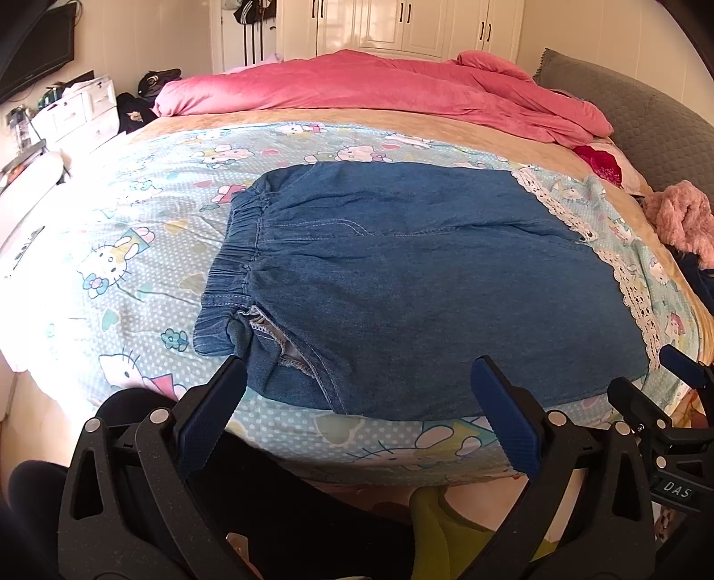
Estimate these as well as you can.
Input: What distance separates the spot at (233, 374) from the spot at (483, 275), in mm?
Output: 217 mm.
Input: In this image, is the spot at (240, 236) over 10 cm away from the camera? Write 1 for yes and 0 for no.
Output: 1
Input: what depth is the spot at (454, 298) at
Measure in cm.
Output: 21.3 cm.
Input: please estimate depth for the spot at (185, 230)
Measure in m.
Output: 0.265 m.
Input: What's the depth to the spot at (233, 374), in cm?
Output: 9.3 cm.
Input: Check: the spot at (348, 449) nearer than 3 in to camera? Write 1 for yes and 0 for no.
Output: 0
